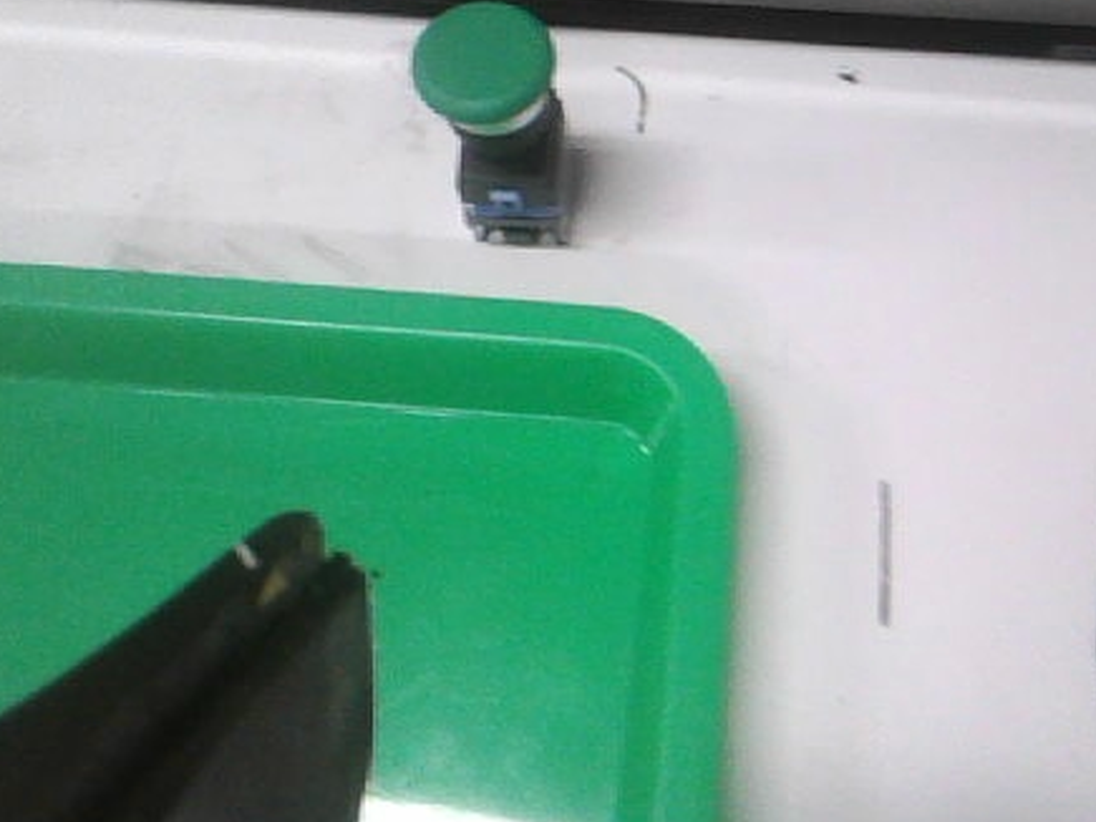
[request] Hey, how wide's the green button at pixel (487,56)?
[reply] about 0.035 meters
